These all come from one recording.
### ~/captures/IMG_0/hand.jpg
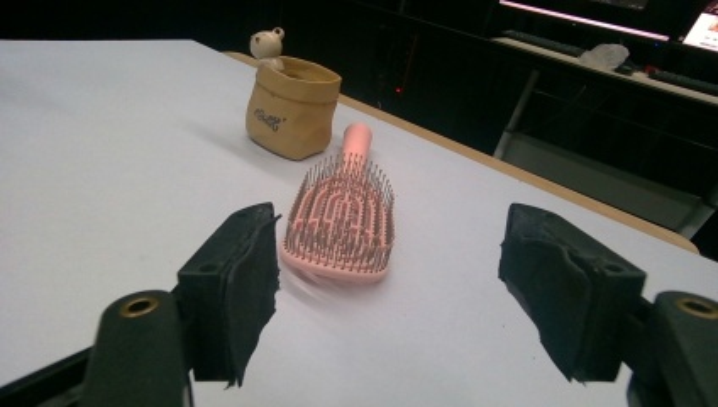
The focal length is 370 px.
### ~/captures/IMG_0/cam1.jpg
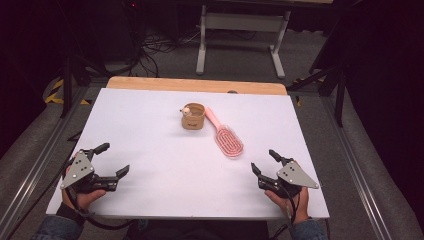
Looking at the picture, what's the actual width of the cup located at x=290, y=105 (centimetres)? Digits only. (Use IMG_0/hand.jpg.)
7.8

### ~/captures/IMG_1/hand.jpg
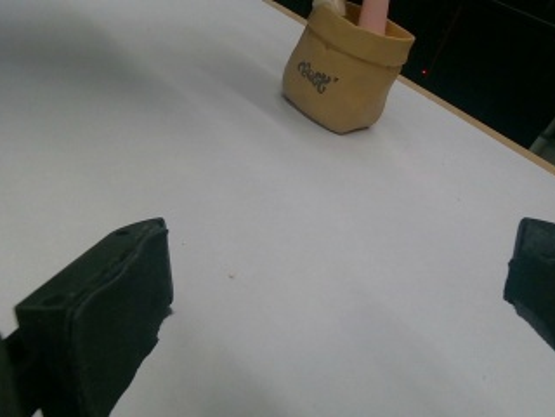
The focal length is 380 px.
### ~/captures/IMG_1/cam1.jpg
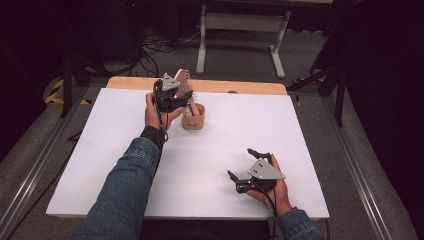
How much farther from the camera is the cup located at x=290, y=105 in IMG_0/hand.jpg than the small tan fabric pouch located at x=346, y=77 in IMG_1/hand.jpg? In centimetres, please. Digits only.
5.8

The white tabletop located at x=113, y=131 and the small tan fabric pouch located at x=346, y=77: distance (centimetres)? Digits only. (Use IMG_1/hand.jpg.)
15.4

